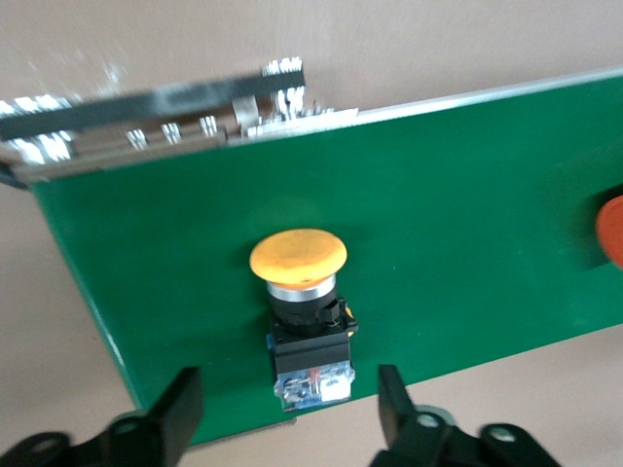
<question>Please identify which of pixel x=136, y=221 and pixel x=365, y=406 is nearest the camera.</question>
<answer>Pixel x=136, y=221</answer>
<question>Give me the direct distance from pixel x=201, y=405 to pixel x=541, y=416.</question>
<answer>35.6 centimetres</answer>
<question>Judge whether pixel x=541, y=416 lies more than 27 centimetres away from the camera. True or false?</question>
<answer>True</answer>
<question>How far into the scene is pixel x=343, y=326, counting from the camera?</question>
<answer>16.6 centimetres</answer>
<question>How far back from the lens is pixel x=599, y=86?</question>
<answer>16.9 centimetres</answer>
